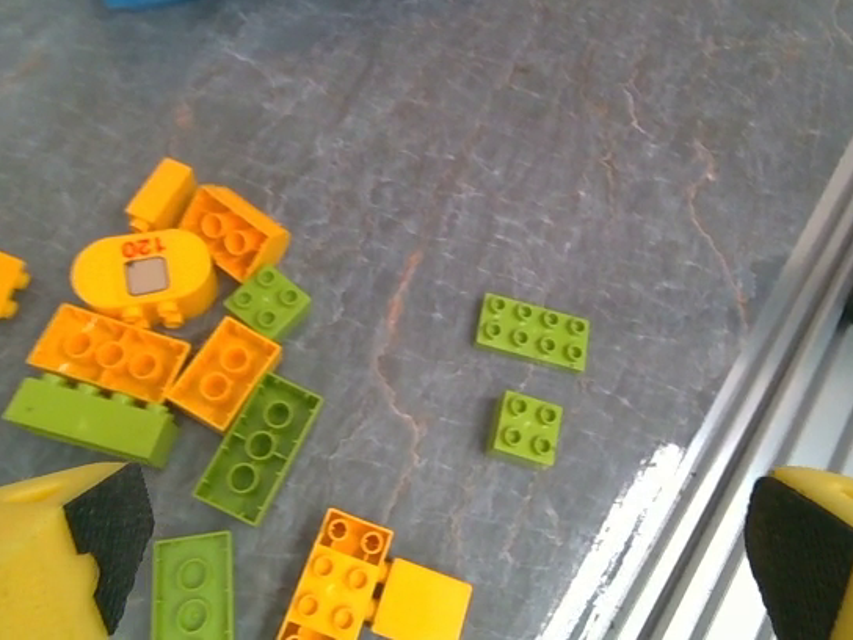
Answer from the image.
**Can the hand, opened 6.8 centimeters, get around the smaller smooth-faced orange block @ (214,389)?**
yes

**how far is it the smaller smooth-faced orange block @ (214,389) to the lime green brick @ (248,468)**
4.1 centimeters

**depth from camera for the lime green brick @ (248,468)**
28.5 centimeters

